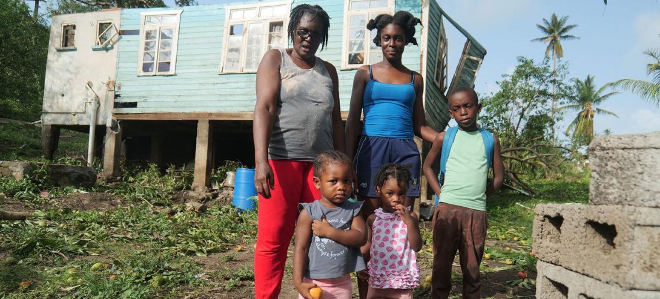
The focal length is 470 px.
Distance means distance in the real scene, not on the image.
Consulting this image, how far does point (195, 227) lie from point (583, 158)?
54.0ft

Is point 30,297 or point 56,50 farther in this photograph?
point 56,50

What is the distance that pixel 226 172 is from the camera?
1158cm

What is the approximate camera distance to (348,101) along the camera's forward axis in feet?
32.6

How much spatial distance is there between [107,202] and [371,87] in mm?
7620

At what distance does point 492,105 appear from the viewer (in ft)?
55.1

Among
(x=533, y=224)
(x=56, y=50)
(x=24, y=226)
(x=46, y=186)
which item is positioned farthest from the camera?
(x=56, y=50)

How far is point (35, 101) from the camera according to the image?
2336cm

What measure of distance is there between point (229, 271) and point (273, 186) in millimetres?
2244

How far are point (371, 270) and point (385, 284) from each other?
0.11m

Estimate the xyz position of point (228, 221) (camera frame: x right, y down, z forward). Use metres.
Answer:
(-1.65, 1.17, 7.68)

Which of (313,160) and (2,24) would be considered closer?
(313,160)

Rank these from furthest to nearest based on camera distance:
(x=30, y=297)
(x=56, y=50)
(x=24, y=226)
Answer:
(x=56, y=50)
(x=24, y=226)
(x=30, y=297)

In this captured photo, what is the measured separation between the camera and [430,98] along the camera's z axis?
10.2 metres

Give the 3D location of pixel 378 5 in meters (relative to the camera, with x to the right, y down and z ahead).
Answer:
(0.98, -2.91, 9.52)

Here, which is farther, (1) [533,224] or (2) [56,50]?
(2) [56,50]

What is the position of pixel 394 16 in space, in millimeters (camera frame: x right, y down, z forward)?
(401, -818, 2903)

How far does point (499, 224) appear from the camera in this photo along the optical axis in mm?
9724

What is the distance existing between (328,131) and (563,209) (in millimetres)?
1349

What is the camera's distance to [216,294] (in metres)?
3.79

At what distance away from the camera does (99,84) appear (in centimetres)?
1220

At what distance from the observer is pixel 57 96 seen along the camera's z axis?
12752 millimetres

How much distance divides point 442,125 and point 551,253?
971 cm
